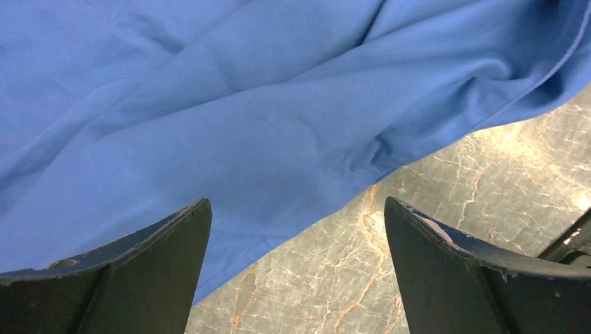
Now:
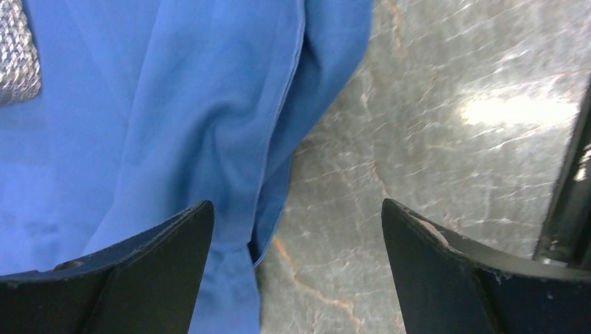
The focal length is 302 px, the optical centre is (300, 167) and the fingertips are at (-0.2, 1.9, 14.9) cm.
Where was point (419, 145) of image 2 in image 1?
[512, 179]
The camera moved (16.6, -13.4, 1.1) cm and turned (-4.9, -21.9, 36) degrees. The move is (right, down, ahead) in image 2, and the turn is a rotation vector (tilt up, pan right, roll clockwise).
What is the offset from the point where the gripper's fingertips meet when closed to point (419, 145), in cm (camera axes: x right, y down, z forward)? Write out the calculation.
In image 1: (512, 179)
Lens distortion: small
Without the rotation = (512, 179) rotated by (4.9, 21.9, -36) degrees = (695, -84)
Shift in x = 695 - 419 = 276 px
Pixels from centre = 695 - 300 = 395 px
Depth = (focal length * move right - pixels from centre * move ahead) / shift = (302 * 16.6 - 395 * 1.1) / 276 = (5013.2 - 434.5) / 276 = 4578.7 / 276 = 16.6 cm
Right of the camera = (x - centre x) * depth / focal length = (419 - 300) * 16.6 / 302 = 6.5 cm
Down from the camera = (y - centre y) * depth / focal length = (145 - 167) * 16.6 / 302 = -1.2 cm
From the fingertips = (right, down, depth) - fingertips = (6.5, -1.2, 16.6) - (-0.2, 1.9, 14.9) = (6.7, -3.1, 1.7) cm
Between the fingers? no
